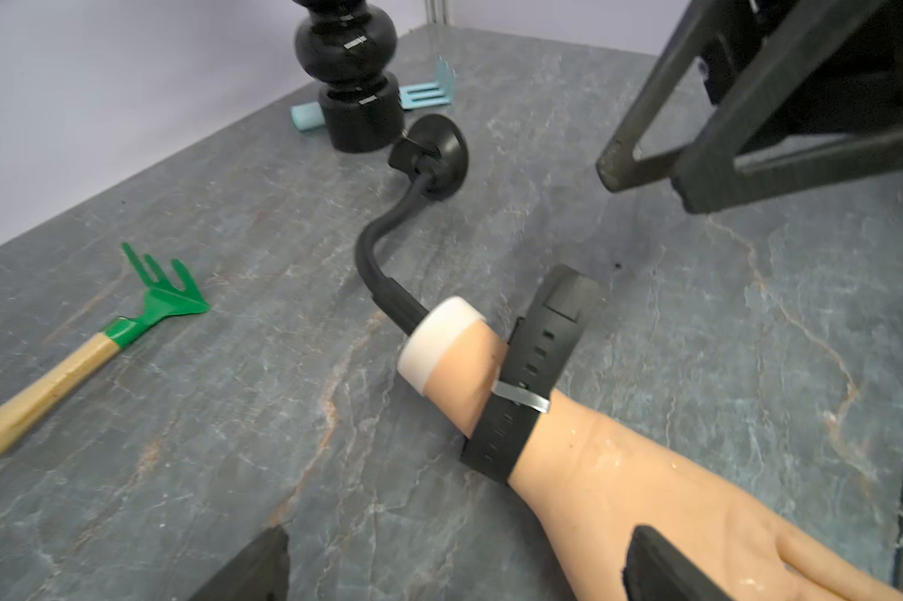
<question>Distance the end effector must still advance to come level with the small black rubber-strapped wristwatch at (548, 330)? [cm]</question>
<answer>6.6</answer>
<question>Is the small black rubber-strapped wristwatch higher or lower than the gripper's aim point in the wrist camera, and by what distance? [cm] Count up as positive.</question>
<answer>2.4</answer>
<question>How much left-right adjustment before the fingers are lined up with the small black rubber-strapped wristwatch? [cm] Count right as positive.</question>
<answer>3.7</answer>
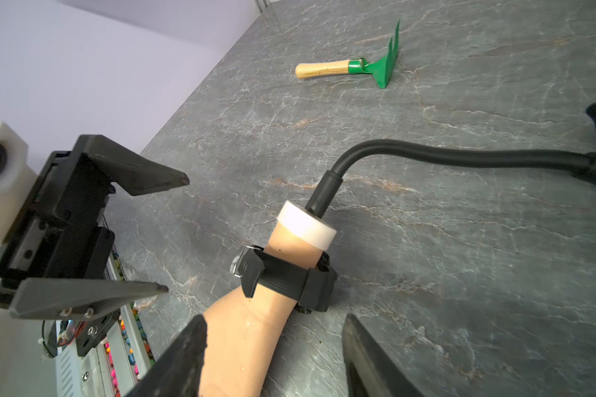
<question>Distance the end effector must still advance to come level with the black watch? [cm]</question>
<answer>6.3</answer>
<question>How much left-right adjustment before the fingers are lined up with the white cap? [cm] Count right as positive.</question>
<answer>1.9</answer>
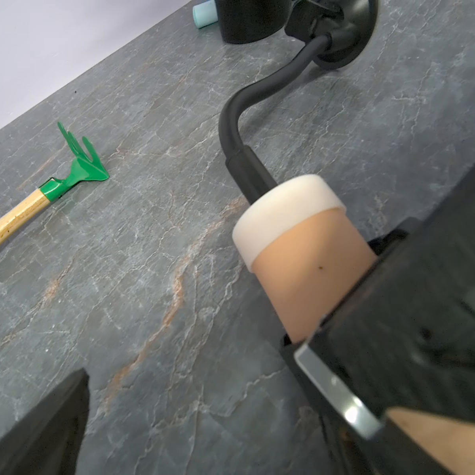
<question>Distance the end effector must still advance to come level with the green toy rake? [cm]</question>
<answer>21.2</answer>
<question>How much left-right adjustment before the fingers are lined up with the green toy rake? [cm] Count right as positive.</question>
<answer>-11.4</answer>
